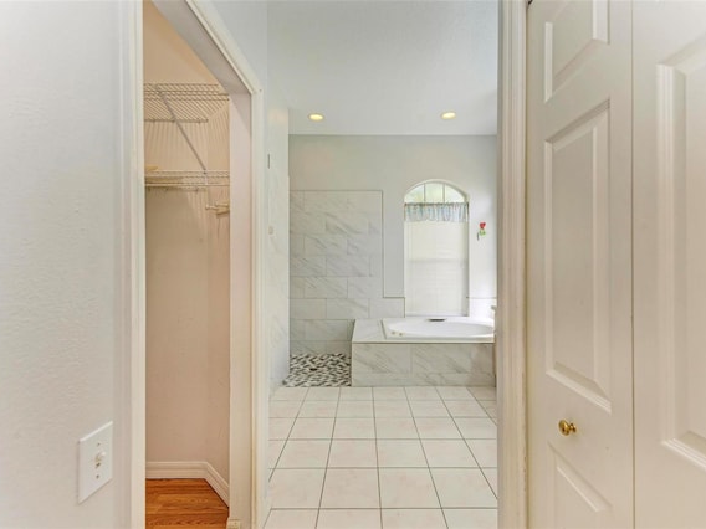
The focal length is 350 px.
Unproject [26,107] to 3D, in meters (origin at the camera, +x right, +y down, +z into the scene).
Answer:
(-0.50, -0.24, 0.55)

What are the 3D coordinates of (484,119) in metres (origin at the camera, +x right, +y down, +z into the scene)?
(1.55, -1.70, 4.03)

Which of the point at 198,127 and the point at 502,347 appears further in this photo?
the point at 198,127

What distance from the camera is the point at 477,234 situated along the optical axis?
15.2 ft

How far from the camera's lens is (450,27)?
2444mm

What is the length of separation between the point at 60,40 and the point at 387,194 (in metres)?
4.16

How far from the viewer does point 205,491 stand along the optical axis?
6.75 feet

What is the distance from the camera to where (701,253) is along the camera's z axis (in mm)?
531

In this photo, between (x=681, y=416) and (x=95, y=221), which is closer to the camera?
(x=681, y=416)

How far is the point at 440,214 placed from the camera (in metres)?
4.74

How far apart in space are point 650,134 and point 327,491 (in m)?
2.17

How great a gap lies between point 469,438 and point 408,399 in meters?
0.76

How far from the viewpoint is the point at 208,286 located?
2.09 metres

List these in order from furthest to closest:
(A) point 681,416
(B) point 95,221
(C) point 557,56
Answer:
(C) point 557,56
(B) point 95,221
(A) point 681,416

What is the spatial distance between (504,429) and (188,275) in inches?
72.4

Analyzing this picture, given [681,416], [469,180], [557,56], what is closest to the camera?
[681,416]

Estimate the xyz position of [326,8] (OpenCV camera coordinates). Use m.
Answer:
(-0.17, -1.68, 2.28)

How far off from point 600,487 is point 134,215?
118 centimetres

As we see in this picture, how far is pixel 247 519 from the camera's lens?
5.40 ft

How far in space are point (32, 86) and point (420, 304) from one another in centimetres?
452

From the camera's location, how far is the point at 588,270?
0.79 metres

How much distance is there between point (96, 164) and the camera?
2.23 feet

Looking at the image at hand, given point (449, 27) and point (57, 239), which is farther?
point (449, 27)
